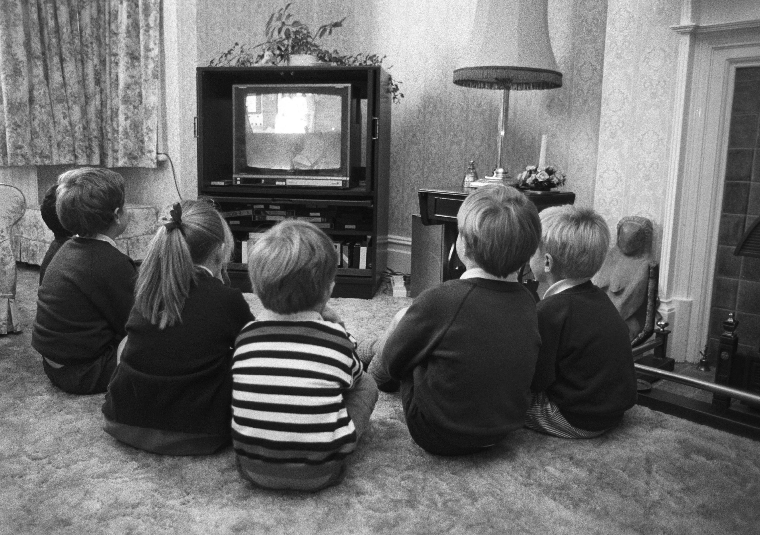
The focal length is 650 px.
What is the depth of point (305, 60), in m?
3.467
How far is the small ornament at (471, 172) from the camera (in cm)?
340.0
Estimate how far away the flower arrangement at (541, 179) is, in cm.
301.6
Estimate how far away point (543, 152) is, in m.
3.057
